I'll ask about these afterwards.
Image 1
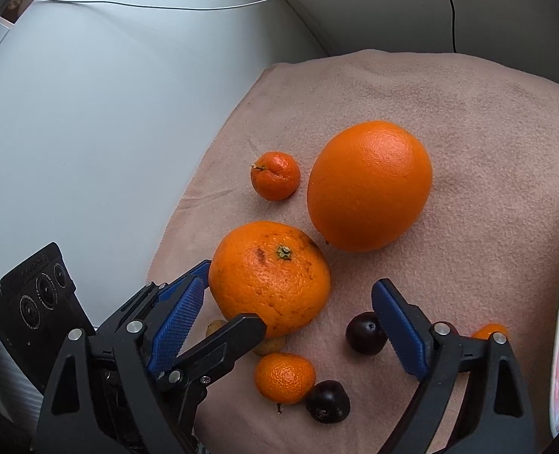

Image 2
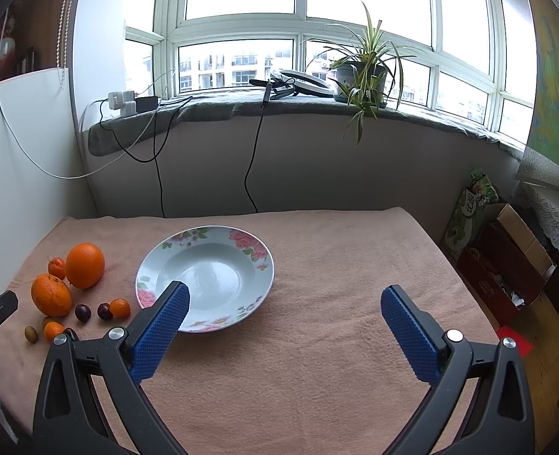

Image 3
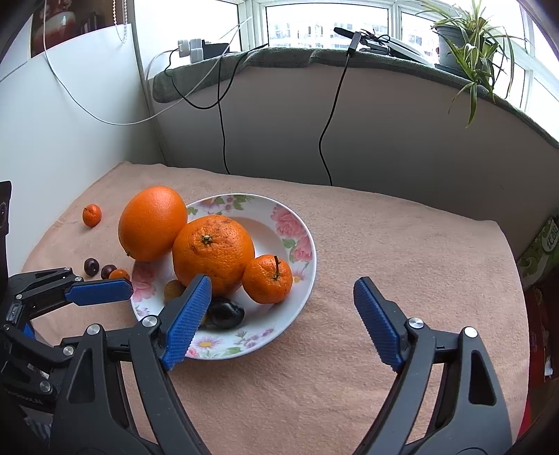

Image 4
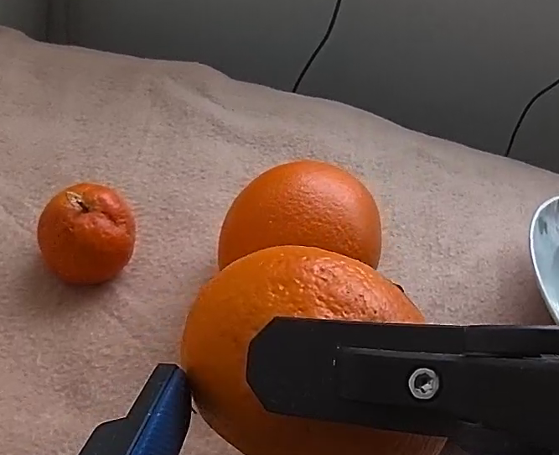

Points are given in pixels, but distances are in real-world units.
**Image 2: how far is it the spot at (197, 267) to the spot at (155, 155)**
34.0 cm

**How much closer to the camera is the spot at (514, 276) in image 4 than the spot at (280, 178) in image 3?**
19.9 cm

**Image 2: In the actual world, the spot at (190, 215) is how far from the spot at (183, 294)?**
51.1 cm

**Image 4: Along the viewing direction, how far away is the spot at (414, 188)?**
31.3 cm

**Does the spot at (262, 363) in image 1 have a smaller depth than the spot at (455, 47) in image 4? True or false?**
True

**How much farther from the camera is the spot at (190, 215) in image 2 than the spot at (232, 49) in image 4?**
10.1 cm

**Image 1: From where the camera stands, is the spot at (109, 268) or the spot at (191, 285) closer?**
The spot at (191, 285)

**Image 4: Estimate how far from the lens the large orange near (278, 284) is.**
11.6 cm

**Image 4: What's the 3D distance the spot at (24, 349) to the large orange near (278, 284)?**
11.9 cm

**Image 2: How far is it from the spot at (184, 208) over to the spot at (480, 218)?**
89.0 cm

